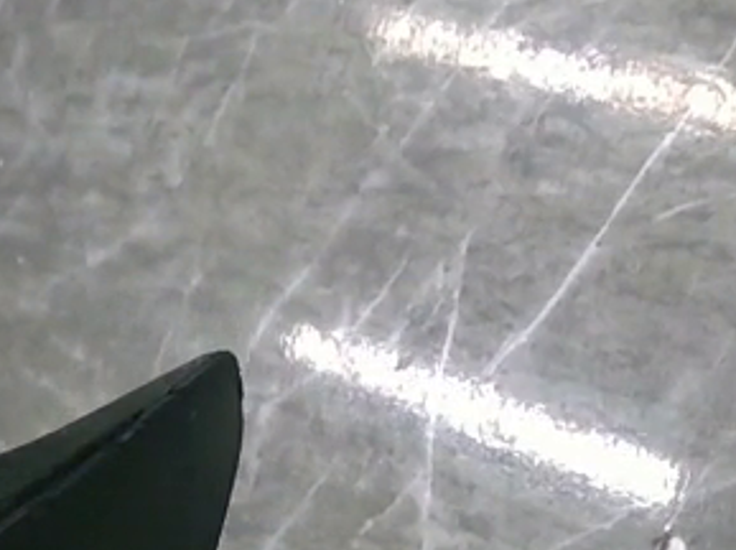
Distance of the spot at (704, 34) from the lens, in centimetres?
30.0

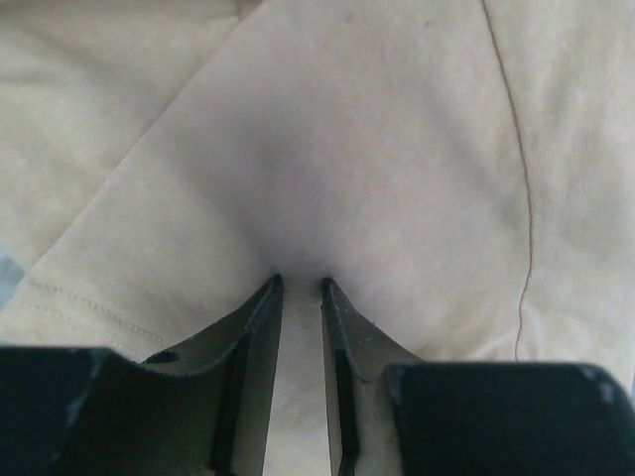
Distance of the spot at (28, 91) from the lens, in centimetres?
10.7

